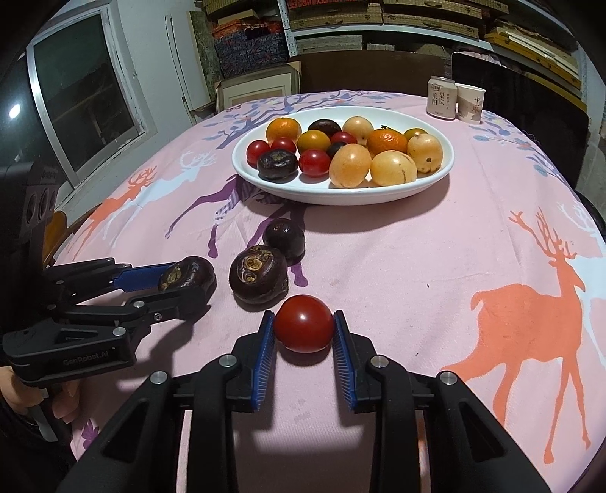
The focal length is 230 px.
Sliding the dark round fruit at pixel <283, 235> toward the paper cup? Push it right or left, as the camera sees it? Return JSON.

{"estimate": "right"}

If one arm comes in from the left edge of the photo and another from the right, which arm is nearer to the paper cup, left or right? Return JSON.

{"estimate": "right"}

